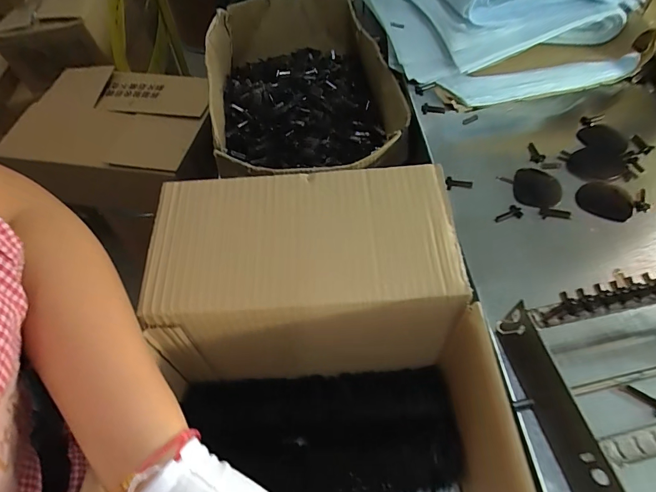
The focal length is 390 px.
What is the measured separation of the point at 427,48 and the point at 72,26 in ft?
3.18

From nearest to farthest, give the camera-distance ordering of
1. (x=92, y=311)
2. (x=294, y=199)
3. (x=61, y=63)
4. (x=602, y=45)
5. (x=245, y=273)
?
(x=92, y=311) < (x=294, y=199) < (x=245, y=273) < (x=602, y=45) < (x=61, y=63)

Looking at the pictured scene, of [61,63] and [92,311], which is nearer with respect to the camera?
[92,311]

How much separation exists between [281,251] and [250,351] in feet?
0.37

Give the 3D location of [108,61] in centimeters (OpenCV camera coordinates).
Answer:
(-56.6, -47.6, 100.9)

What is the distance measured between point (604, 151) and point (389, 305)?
34.3 cm

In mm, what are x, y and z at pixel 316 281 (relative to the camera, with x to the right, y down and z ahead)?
(-13, 39, 433)

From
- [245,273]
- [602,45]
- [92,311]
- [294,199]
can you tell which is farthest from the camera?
[602,45]

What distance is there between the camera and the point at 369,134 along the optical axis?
0.60 metres

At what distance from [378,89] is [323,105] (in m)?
0.09

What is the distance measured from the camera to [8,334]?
0.20 m

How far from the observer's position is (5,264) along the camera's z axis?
0.21 metres

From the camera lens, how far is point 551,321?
0.910 ft

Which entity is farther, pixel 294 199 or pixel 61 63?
pixel 61 63

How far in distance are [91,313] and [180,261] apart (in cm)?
16.5

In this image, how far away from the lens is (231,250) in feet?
1.39

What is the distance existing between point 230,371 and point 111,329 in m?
0.16

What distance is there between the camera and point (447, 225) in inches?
13.41

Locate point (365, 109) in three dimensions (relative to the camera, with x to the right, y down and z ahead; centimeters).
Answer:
(6.2, -22.7, 64.9)

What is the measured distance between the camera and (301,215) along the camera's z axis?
1.310 ft

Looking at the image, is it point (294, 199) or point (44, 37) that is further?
point (44, 37)

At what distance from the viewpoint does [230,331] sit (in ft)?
1.09

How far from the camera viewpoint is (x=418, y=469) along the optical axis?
0.36m
